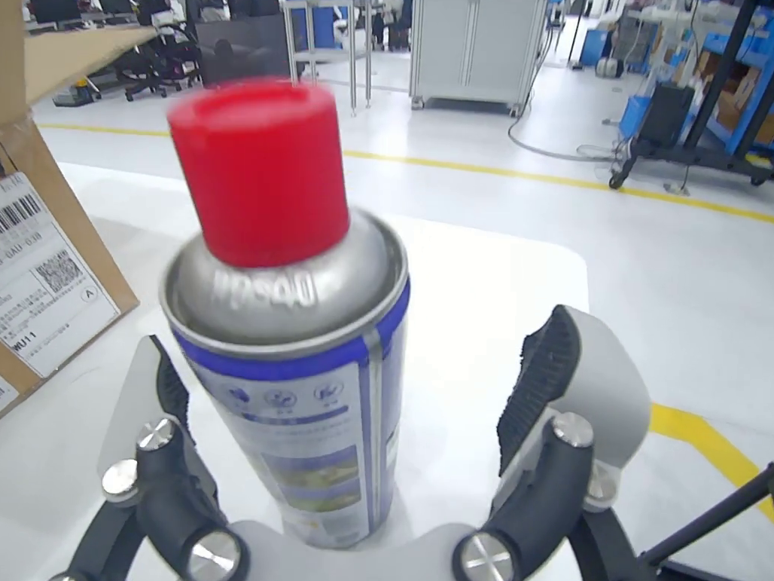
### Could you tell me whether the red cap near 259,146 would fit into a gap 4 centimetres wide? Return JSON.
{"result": true}

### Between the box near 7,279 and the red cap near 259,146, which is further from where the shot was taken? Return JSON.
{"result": "box"}

